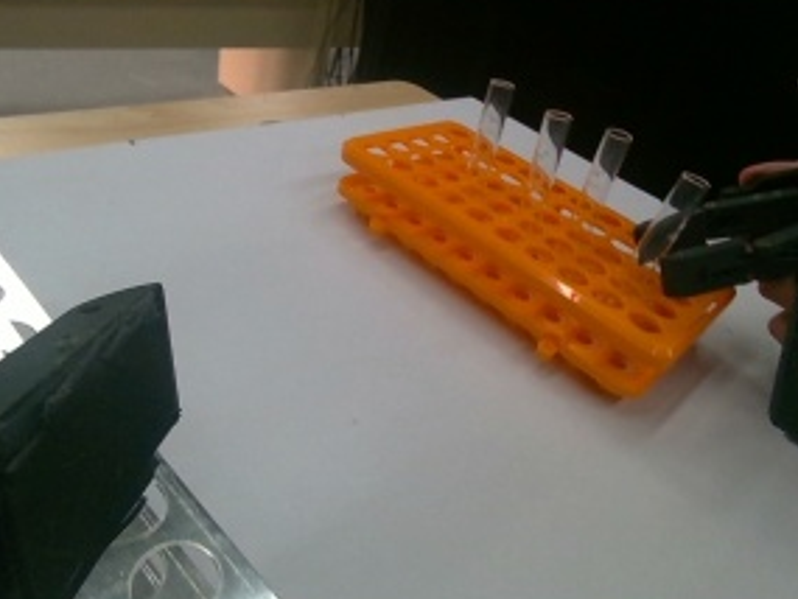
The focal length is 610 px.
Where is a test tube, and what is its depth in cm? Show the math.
Position in the image: (687, 194)
Edges: (641, 263), (699, 176)
Span in pixels = √((699 - 641)² + (263 - 176)²) = 105 px
Actual span ≈ 5.5 cm
Depth = focal length × actual span / span in pixels = 610 × 5.5 / 105 = 32.0 cm
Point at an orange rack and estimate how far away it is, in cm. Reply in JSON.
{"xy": [539, 256], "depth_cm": 35.3}
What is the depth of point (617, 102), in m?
1.21
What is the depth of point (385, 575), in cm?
22.4
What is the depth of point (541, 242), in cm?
35.7
